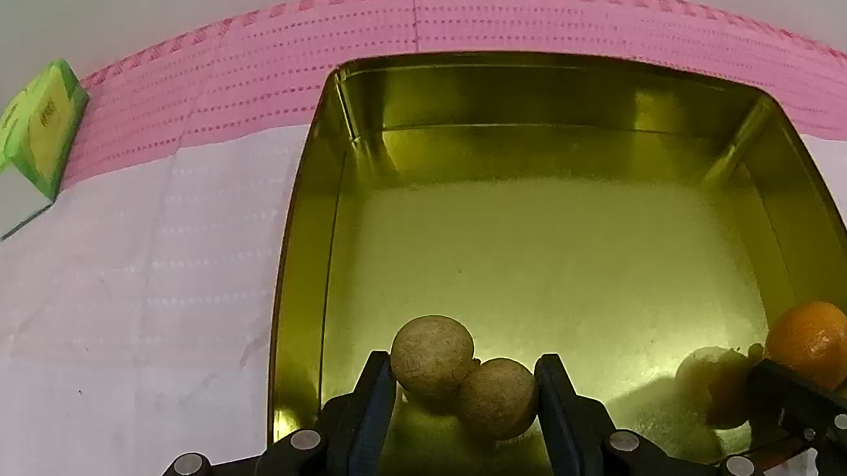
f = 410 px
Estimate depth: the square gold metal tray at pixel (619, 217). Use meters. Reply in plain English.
The square gold metal tray at pixel (619, 217) is at a depth of 0.179m.

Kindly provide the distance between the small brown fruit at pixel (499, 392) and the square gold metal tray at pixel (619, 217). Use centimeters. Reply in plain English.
The Euclidean distance from the small brown fruit at pixel (499, 392) to the square gold metal tray at pixel (619, 217) measures 11.5cm.

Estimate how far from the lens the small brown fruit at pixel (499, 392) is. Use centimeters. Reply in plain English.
The z-distance from the camera to the small brown fruit at pixel (499, 392) is 10.0cm.

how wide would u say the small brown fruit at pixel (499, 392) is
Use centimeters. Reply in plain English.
Side to side, the width of the small brown fruit at pixel (499, 392) is about 2.1cm.

